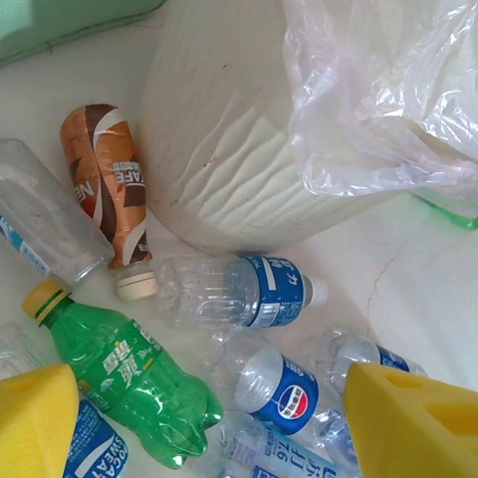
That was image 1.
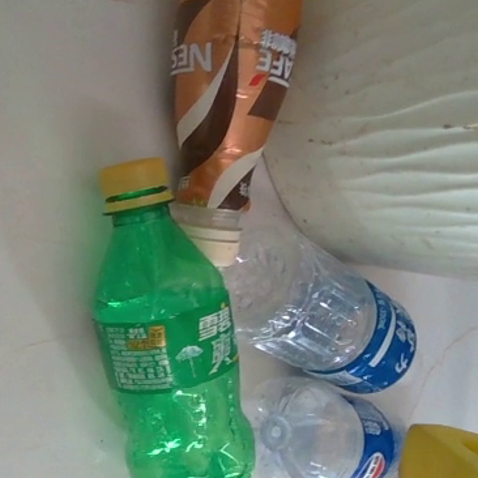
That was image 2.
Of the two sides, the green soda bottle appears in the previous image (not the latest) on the left.
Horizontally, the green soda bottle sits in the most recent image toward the left.
